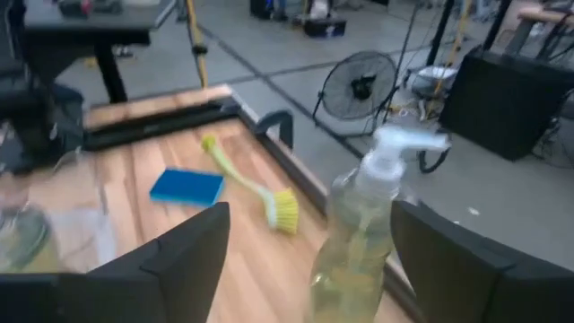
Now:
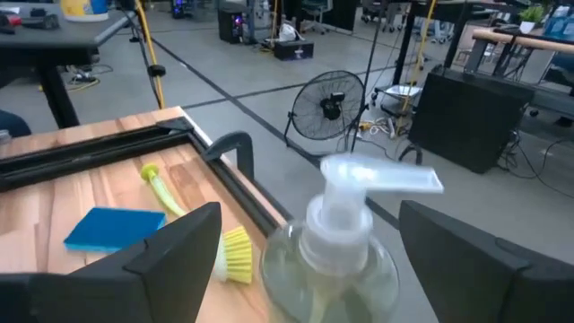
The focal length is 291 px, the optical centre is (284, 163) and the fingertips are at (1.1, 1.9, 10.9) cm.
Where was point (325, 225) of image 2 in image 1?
[374, 168]
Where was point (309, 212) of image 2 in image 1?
[363, 162]
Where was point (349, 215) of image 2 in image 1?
[390, 164]
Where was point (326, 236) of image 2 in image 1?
[373, 174]
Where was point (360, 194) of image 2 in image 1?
[400, 150]
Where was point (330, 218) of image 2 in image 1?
[377, 164]
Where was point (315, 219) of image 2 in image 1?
[367, 165]
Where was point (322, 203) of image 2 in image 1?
[372, 156]
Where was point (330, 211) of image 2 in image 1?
[378, 160]
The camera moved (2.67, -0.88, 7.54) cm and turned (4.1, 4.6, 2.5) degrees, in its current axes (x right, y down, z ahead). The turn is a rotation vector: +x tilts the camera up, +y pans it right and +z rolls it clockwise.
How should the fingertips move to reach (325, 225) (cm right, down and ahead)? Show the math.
Same point in image 1: (374, 168)
Lens distortion: small
With the camera's turn undone = (374, 168) rotated by (-4.1, -4.6, -2.5) degrees = (350, 185)
Parallax in y = 185 - 225 = -40 px
Pixels from centre = 185 - 163 = 22 px
Depth = (focal length * move down - pixels from centre * move ahead) / parallax = (291 * (-0.88) - 22 * 7.54) / (-40) = (-256.08 - 165.88) / (-40) = -421.96 / (-40) = 10.5 cm
Right of the camera = (x - centre x) * depth / focal length = (325 - 284) * 10.5 / 291 = 1.5 cm
Down from the camera = (y - centre y) * depth / focal length = (225 - 163) * 10.5 / 291 = 2.2 cm
Offset = (right, down, depth) - fingertips = (1.5, 2.2, 10.5) - (1.1, 1.9, 10.9) = (0.4, 0.3, -0.4) cm
If I closed now, would that point be between the fingertips? yes
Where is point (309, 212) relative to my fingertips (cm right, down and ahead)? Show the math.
Same point in image 1: (363, 162)
Lens distortion: small
With the camera's turn undone = (363, 162) rotated by (-4.1, -4.6, -2.5) degrees = (339, 180)
Parallax in y = 180 - 212 = -32 px
Pixels from centre = 180 - 163 = 17 px
Depth = (focal length * move down - pixels from centre * move ahead) / parallax = (291 * (-0.88) - 17 * 7.54) / (-32) = (-256.08 - 128.18) / (-32) = -384.26 / (-32) = 12.0 cm
Right of the camera = (x - centre x) * depth / focal length = (309 - 284) * 12.0 / 291 = 1.0 cm
Down from the camera = (y - centre y) * depth / focal length = (212 - 163) * 12.0 / 291 = 2.0 cm
Offset = (right, down, depth) - fingertips = (1.0, 2.0, 12.0) - (1.1, 1.9, 10.9) = (-0.1, 0.1, 1.1) cm
If I closed now, would that point be between the fingertips? maybe
